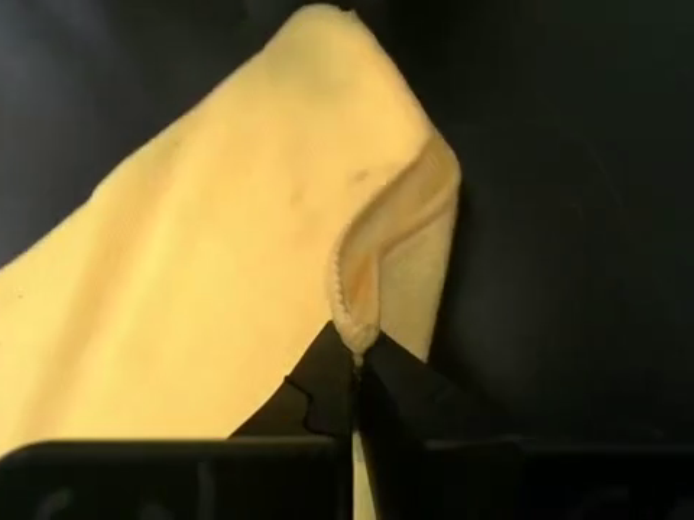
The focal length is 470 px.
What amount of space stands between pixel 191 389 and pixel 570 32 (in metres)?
0.194

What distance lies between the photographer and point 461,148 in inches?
6.90

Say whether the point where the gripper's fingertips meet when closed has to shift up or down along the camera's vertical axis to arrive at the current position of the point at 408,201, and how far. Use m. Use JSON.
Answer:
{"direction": "up", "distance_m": 0.040}

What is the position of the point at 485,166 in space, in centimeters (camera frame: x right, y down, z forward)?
(4.8, -3.3, 17.0)

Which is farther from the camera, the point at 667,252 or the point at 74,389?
the point at 74,389

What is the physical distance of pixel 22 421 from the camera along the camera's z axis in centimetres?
20.1

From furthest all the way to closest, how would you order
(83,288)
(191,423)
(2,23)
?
1. (2,23)
2. (83,288)
3. (191,423)

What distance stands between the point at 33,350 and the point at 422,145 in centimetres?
19.9

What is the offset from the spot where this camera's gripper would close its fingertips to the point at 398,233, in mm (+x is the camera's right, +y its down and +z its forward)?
(15, -29, 43)

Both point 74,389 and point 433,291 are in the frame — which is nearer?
point 433,291

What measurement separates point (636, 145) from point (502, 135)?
41mm

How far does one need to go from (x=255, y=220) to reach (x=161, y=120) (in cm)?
9.3

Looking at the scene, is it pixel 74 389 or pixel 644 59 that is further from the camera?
pixel 74 389

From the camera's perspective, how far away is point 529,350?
0.148m

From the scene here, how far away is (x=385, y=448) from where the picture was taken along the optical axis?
0.077 metres

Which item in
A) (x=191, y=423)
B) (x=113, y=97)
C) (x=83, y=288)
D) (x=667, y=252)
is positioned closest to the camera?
(x=667, y=252)

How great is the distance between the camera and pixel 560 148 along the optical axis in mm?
163

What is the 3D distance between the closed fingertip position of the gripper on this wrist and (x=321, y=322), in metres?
0.060

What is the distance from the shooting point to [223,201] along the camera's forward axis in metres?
0.200

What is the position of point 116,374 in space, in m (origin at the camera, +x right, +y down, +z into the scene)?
(-0.099, 0.050, 0.193)

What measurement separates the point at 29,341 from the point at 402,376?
0.697ft

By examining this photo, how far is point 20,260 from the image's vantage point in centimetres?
23.3

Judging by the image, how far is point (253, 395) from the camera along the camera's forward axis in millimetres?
171

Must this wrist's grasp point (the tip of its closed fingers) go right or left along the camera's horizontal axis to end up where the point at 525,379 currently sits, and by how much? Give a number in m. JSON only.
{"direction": "right", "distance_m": 0.053}

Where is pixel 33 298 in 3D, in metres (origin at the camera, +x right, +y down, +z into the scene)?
(-0.157, 0.019, 0.220)

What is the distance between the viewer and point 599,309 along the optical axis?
14.5 centimetres

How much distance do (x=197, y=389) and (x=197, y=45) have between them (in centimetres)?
17.9
